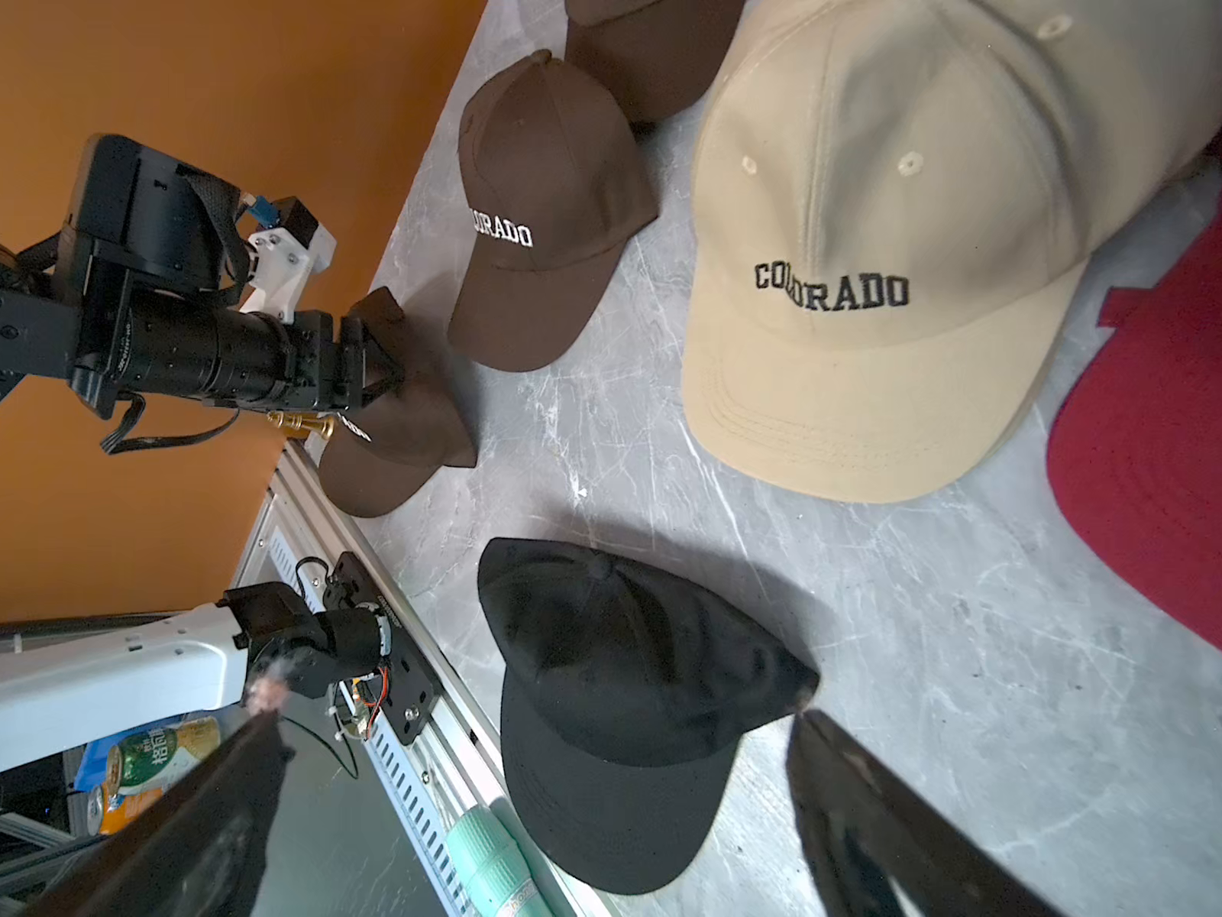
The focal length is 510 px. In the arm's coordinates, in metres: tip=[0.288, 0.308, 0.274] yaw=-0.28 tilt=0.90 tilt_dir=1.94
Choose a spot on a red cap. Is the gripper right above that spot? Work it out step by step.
Red cap: pixel (1144, 523)
Where the gripper would land: (813, 625)
Offset right in the image ~ 0.127 m
Offset up in the image ~ 0.047 m
Image right, in the arm's axes = (cos(yaw), sin(yaw)) = (cos(-0.28), sin(-0.28)) = (0.961, -0.276)
Image up, in the arm's axes = (-sin(yaw), cos(yaw)) = (0.276, 0.961)
Move = offset right * image right + offset up * image up = 0.127 * (0.961, -0.276) + 0.047 * (0.276, 0.961) = (0.135, 0.010) m
Goal = tip + move = (0.288, 0.308) + (0.135, 0.010) = (0.423, 0.318) m
Length of the move = sqrt(0.135**2 + 0.010**2) = 0.135 m
Lined up (within 0.02 m)? 0.135 >= 0.02, so no
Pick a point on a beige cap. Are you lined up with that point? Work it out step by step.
Beige cap: pixel (930, 144)
Where the gripper would land: (813, 625)
Offset right in the image ~ 0.078 m
Offset up in the image ~ 0.187 m
Image right, in the arm's axes = (cos(yaw), sin(yaw)) = (cos(-0.28), sin(-0.28)) = (0.961, -0.276)
Image up, in the arm's axes = (-sin(yaw), cos(yaw)) = (0.276, 0.961)
Move = offset right * image right + offset up * image up = 0.078 * (0.961, -0.276) + 0.187 * (0.276, 0.961) = (0.127, 0.158) m
Goal = tip + move = (0.288, 0.308) + (0.127, 0.158) = (0.415, 0.466) m
Length of the move = sqrt(0.127**2 + 0.158**2) = 0.203 m
Lined up (within 0.02 m)? 0.203 >= 0.02, so no
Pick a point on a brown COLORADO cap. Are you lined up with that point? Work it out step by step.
Brown COLORADO cap: pixel (391, 444)
Where the gripper would land: (813, 625)
Offset right in the image ~ -0.317 m
Offset up in the image ~ 0.129 m
Image right, in the arm's axes = (cos(yaw), sin(yaw)) = (cos(-0.28), sin(-0.28)) = (0.961, -0.276)
Image up, in the arm's axes = (-sin(yaw), cos(yaw)) = (0.276, 0.961)
Move = offset right * image right + offset up * image up = -0.317 * (0.961, -0.276) + 0.129 * (0.276, 0.961) = (-0.269, 0.211) m
Goal = tip + move = (0.288, 0.308) + (-0.269, 0.211) = (0.019, 0.519) m
Length of the move = sqrt((-0.269)**2 + 0.211**2) = 0.342 m
Lined up (within 0.02 m)? 0.342 >= 0.02, so no
